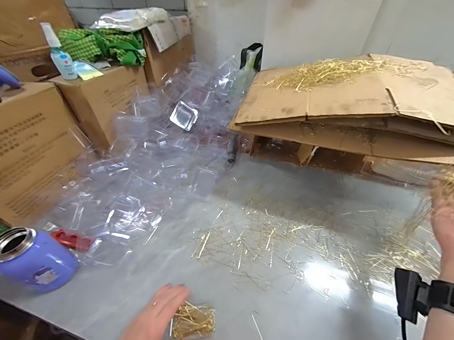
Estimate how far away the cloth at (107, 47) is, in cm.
59.5
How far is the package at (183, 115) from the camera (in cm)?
67.4
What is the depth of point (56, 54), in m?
0.465
